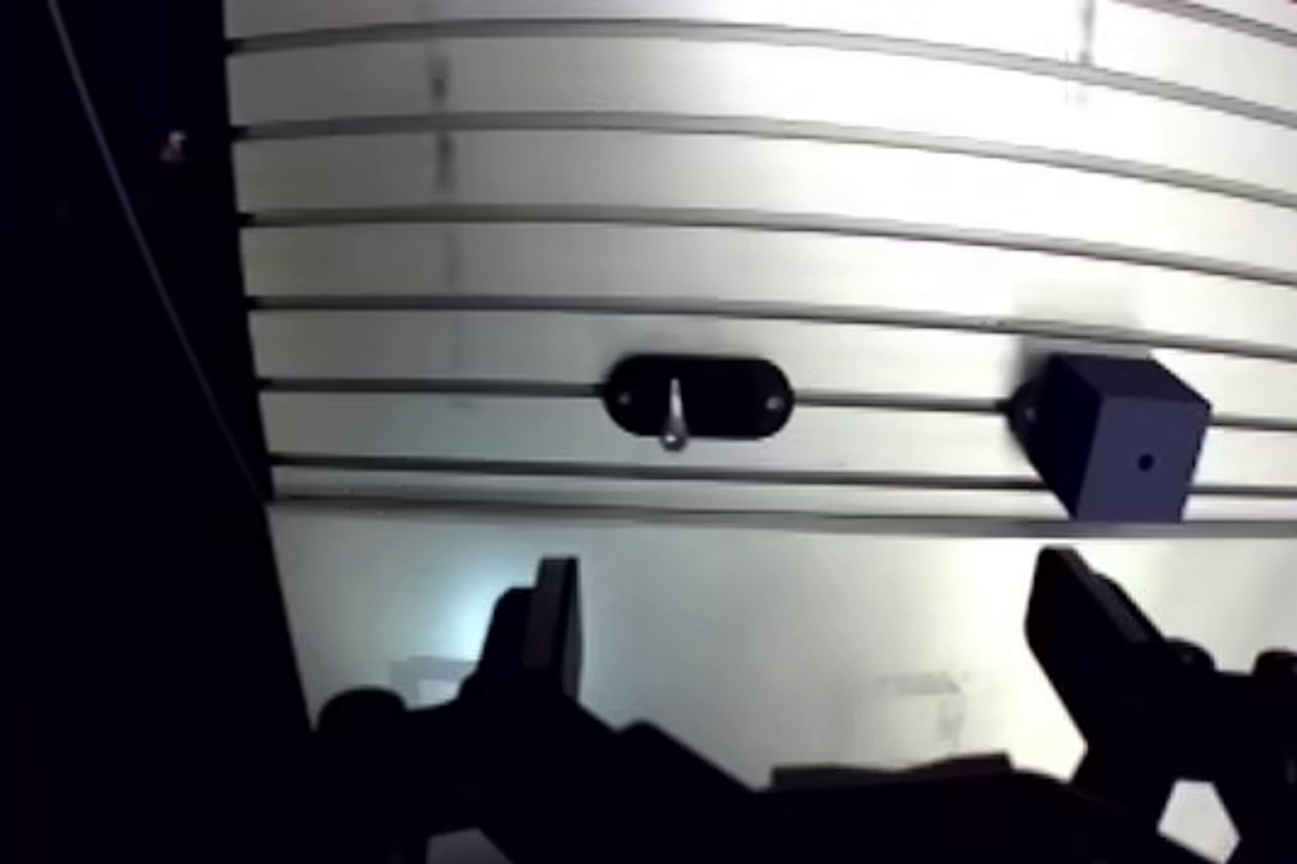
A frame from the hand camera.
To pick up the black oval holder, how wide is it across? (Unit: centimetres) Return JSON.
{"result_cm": 4.4}
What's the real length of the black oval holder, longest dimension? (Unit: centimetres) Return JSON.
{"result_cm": 10.6}
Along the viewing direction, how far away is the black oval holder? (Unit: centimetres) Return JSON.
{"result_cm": 50.8}
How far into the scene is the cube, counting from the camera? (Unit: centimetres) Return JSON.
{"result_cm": 45.3}
